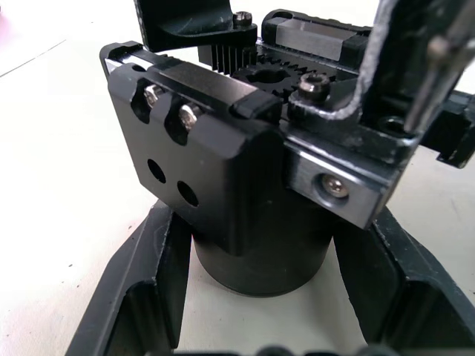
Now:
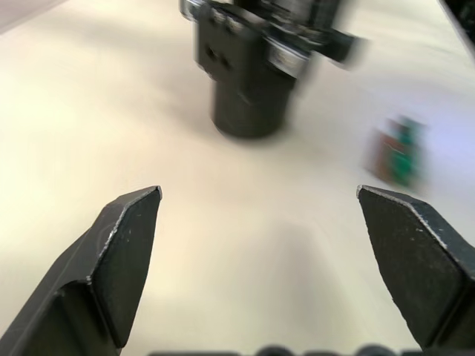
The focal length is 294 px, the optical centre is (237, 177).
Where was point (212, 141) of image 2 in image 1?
[205, 289]
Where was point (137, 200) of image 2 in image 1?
on the gripper
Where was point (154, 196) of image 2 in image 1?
on the gripper
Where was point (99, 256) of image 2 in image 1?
on the gripper
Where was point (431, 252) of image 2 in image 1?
on the gripper
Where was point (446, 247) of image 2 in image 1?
on the gripper
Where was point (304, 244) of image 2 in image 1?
out of view
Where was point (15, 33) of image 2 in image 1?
out of view
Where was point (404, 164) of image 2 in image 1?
out of view
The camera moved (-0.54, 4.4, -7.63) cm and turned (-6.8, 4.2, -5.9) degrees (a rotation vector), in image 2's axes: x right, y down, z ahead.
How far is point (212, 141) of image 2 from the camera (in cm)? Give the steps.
Match in image 1: (205, 289)
Lens distortion: small
With the camera's turn undone = (205, 289) rotated by (6.8, -4.2, 5.9) degrees = (175, 247)
Parallax in y = 247 − 141 = 106 px
Pixels from centre = 247 − 177 = 70 px
Depth = (focal length × move down − pixels from centre × move ahead) / parallax = (294 × 4.4 − 70 × (-7.63)) / 106 = (1293.6 − (-534.1)) / 106 = 1827.7 / 106 = 17.2 cm
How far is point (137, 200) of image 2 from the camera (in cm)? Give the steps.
Match in image 1: it moves with the camera, so can't triangulate
Estimated depth ≈ 8.0 cm
